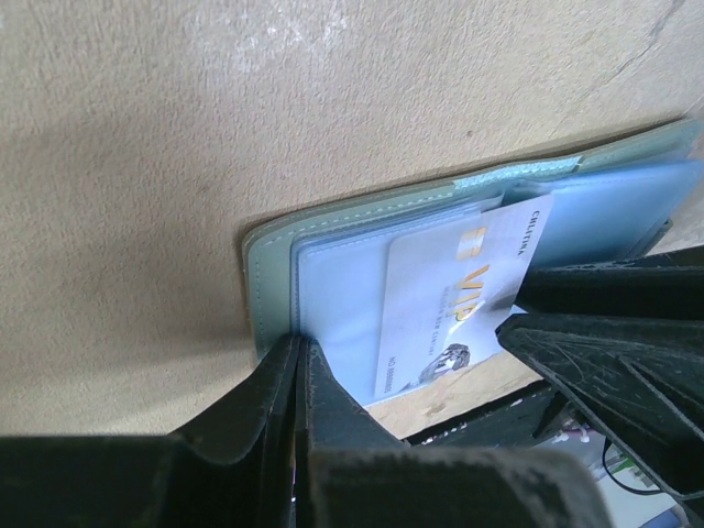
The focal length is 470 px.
If you measured from the camera, would point 433,65 or the credit card at 450,297 be closer? Format: JSON Answer: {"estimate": "point 433,65"}
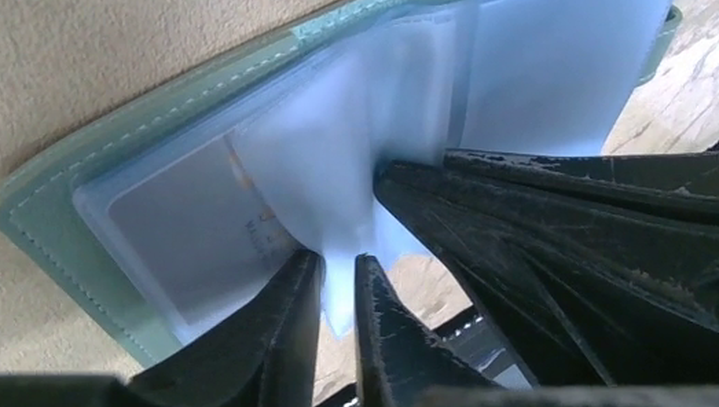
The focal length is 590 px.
If you measured from the camera, would point 198,172 or point 65,13 be closer? Format: JSON Answer: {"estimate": "point 65,13"}
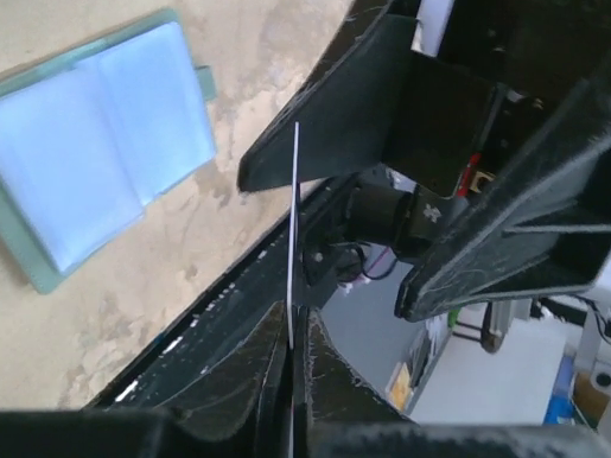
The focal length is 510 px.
If you measured from the camera, would point 374,261 or point 424,282 be closer? Format: JSON Answer: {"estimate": "point 424,282"}
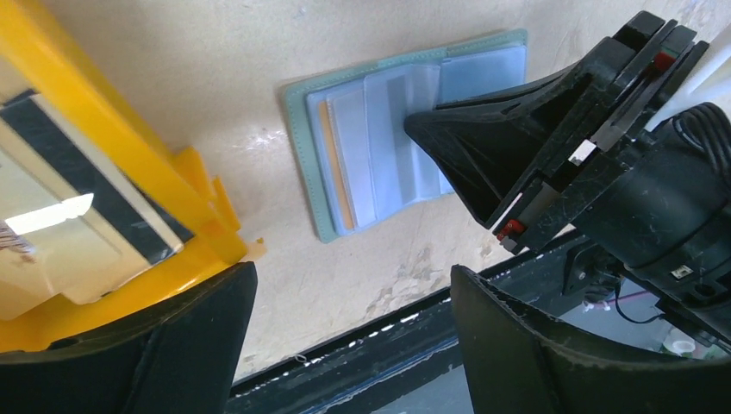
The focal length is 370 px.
If you measured from the camera, would the orange tray at 186,216 or point 665,365 be closer? Format: JSON Answer: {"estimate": "point 665,365"}
